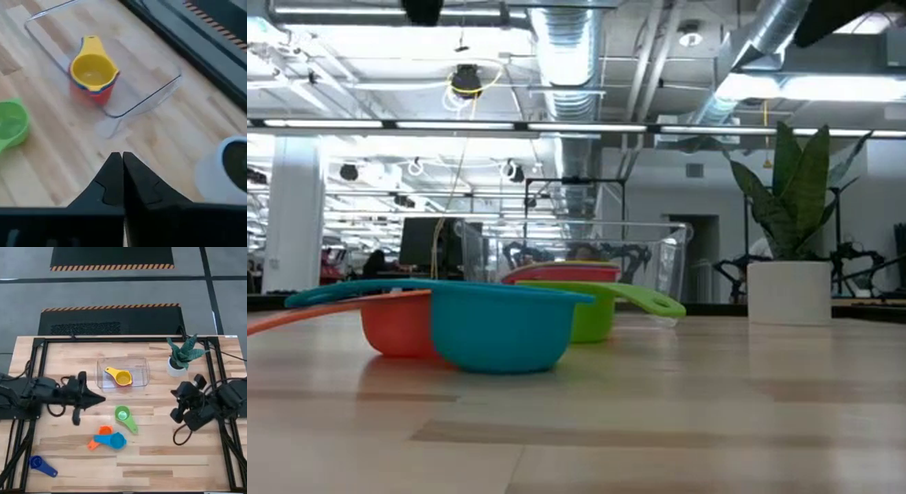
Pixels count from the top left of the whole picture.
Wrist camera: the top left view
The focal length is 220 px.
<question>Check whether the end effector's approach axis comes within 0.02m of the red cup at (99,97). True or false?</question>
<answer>False</answer>
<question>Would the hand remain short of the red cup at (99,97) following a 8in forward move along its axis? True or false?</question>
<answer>True</answer>
